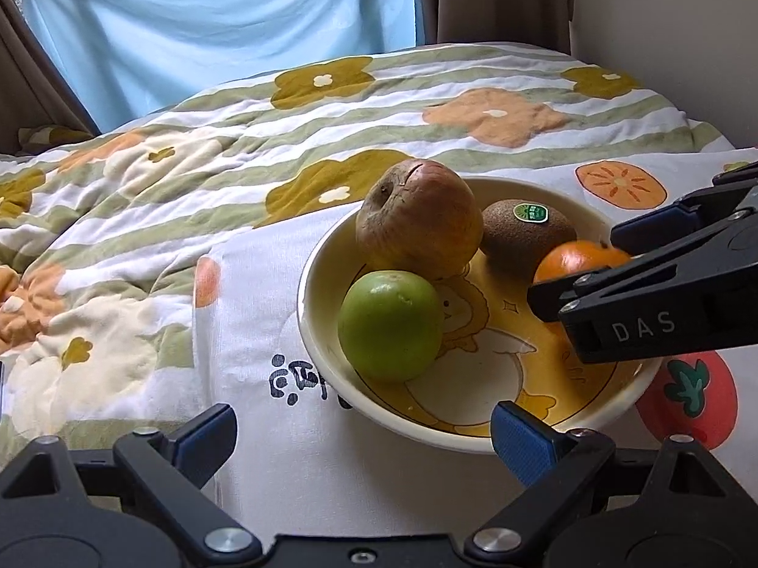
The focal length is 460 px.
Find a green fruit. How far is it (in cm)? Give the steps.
Pixel: (389, 322)
Edges: (384, 380), (395, 270)
Apparent size = sqrt((395 - 384)**2 + (380 - 270)**2) = 111 px
Real size ~ 5.1 cm
Depth = focal length * real size / apparent size = 460 * 5.1 / 111 = 21.1 cm
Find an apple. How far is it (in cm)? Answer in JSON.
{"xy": [419, 220], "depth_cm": 21.9}
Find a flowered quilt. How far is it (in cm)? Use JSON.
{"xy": [53, 264], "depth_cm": 69.8}
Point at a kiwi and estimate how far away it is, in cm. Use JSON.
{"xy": [521, 231], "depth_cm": 24.2}
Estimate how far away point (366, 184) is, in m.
0.692
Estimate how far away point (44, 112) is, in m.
1.154
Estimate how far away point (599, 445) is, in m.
0.091
